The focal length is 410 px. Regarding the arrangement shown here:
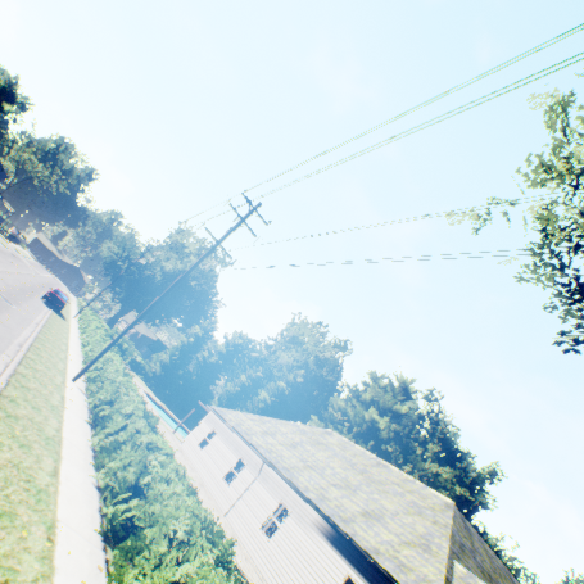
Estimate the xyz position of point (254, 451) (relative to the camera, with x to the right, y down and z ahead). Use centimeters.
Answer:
(-212, 866, 2180)

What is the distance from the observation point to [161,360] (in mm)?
51690

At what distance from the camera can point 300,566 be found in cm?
1534

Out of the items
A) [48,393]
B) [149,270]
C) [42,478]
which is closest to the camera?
[42,478]

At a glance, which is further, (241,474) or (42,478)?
(241,474)

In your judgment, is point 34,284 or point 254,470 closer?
point 254,470

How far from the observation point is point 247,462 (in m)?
22.1

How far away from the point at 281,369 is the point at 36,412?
5528cm

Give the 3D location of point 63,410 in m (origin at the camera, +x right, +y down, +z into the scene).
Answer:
(-7.13, 3.69, 11.91)

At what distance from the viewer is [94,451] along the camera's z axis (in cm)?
1113

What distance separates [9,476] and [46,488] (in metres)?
0.93

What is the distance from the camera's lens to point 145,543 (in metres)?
6.24

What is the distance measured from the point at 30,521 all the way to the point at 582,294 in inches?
505

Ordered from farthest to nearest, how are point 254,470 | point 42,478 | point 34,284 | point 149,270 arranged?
1. point 149,270
2. point 34,284
3. point 254,470
4. point 42,478

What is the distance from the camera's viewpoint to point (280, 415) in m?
68.9

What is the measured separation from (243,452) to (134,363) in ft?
112

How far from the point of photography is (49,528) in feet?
19.9

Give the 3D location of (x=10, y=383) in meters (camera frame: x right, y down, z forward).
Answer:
(-7.47, 2.43, 10.03)

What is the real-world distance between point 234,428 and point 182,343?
29810 millimetres

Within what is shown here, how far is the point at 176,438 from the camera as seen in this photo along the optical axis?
3001 centimetres

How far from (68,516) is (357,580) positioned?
10823 mm

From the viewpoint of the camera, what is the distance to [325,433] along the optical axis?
27.2 m
